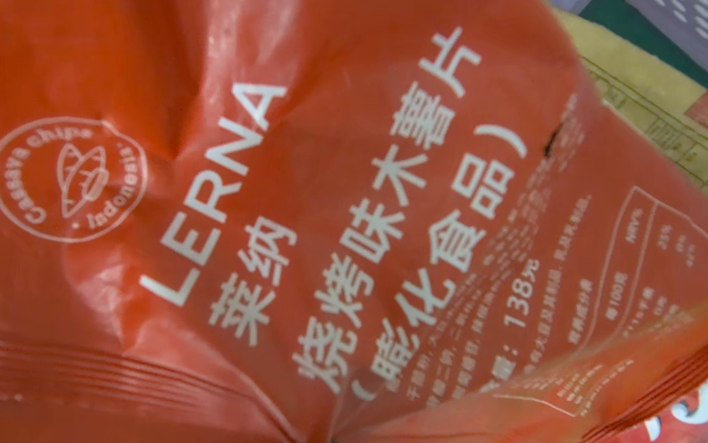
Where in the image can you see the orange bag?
[103,115]

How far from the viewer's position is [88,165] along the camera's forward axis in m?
0.083

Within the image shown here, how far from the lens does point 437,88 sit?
9.4cm

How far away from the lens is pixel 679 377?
6.19 inches

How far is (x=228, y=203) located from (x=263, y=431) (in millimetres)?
47

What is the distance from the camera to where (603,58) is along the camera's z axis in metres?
0.223

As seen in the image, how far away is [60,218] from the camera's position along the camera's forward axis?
0.083 meters

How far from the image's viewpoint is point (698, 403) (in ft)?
0.613

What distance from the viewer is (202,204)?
0.296 ft

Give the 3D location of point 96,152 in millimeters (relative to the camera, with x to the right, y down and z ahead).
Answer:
(-53, -13, 83)

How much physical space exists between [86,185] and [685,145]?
0.774ft

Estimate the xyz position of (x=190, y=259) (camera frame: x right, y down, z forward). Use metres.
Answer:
(-0.037, 0.008, 0.091)

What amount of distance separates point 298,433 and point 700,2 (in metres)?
0.249

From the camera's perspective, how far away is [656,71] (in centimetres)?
21.4
